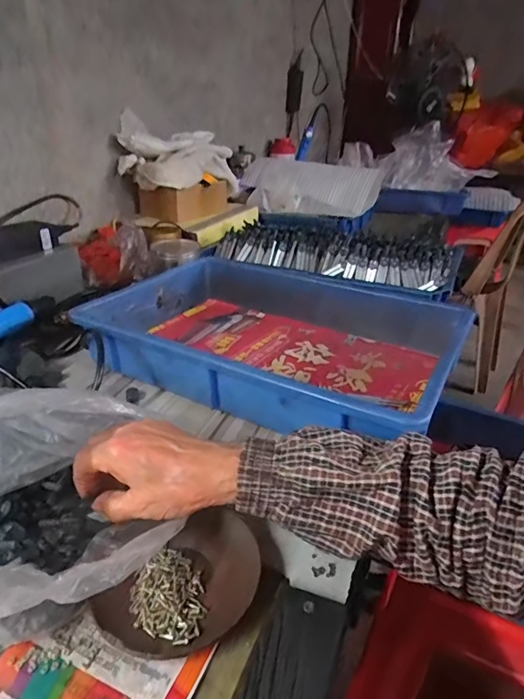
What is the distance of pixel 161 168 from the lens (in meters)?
0.871

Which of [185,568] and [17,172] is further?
[17,172]

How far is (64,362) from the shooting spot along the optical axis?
1.954 feet

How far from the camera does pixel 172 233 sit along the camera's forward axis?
0.858 meters

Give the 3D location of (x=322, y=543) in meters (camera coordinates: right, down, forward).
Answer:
(0.042, 0.136, 0.319)

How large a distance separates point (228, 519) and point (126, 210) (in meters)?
0.785

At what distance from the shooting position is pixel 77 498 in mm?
367

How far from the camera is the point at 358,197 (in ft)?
3.750

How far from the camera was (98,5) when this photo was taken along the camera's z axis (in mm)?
812

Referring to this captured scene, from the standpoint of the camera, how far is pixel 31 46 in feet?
2.312

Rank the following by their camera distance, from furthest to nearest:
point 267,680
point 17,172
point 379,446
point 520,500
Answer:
1. point 17,172
2. point 379,446
3. point 520,500
4. point 267,680

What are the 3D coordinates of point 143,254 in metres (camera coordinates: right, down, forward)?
(-0.207, -0.165, 0.788)

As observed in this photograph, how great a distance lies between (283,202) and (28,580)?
1.167 metres

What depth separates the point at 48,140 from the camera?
76.9 cm

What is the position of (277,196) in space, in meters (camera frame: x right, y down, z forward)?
(0.042, -0.429, 1.269)

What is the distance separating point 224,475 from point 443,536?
0.150 m

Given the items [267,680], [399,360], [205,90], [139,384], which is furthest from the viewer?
[205,90]

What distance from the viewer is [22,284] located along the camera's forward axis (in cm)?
70.6

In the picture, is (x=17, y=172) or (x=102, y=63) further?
(x=102, y=63)

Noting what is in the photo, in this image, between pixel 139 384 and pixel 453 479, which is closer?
pixel 453 479

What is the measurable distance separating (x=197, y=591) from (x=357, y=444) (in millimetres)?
153

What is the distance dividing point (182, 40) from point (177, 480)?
122.9 cm

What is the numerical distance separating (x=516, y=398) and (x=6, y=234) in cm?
94.8
